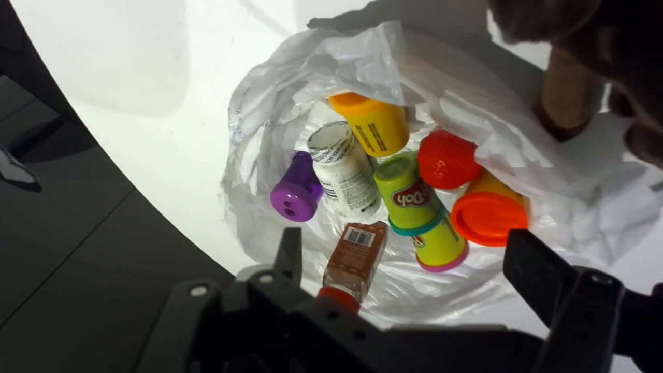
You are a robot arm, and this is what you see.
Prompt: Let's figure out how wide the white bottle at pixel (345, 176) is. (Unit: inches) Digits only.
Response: 1.7

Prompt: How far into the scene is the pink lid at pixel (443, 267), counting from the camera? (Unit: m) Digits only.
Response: 0.340

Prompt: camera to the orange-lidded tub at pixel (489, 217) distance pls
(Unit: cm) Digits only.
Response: 26.7

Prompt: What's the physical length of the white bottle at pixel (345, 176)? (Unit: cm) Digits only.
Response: 9.1

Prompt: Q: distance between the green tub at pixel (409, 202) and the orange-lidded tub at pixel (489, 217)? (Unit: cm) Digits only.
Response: 6.1

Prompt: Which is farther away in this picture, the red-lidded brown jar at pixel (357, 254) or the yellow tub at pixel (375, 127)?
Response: red-lidded brown jar

